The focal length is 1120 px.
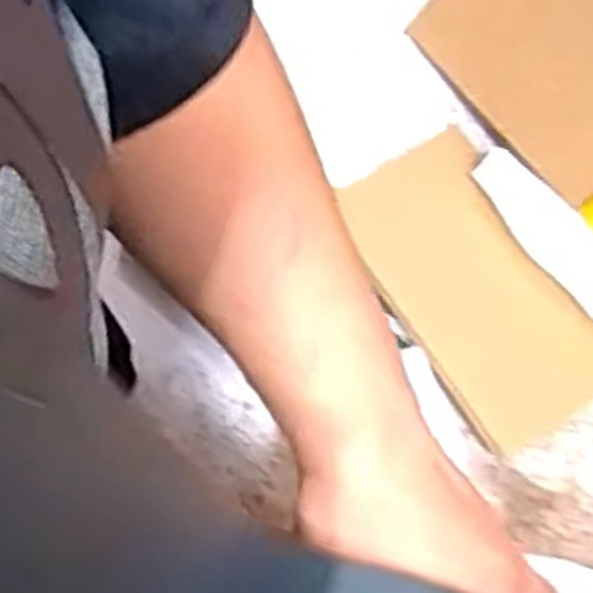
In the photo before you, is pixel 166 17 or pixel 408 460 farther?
pixel 408 460

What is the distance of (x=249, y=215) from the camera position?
339 mm

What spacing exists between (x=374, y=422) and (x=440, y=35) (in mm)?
262

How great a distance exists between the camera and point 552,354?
496mm

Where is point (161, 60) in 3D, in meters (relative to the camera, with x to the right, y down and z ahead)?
(-0.038, -0.067, 0.320)

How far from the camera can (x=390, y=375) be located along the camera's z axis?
37.1 centimetres

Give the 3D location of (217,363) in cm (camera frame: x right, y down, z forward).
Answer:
(-2.4, 2.0, 33.6)

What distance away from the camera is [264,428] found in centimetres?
34.7

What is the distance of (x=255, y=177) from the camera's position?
33.8cm

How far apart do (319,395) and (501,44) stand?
0.25 m

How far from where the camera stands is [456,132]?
0.53 meters

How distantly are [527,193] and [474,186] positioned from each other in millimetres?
26

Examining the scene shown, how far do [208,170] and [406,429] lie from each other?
0.11 meters

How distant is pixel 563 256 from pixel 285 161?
0.19m

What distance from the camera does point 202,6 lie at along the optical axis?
12.67 inches

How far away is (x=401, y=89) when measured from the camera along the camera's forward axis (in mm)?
555

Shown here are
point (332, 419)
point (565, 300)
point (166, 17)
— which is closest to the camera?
point (166, 17)

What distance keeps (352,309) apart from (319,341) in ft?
0.06

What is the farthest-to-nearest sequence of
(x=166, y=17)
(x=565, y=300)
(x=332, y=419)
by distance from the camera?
(x=565, y=300) → (x=332, y=419) → (x=166, y=17)

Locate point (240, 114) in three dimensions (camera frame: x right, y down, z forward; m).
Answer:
(-0.017, -0.054, 0.335)

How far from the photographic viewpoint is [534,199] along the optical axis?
49.8 centimetres

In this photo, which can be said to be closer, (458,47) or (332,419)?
(332,419)
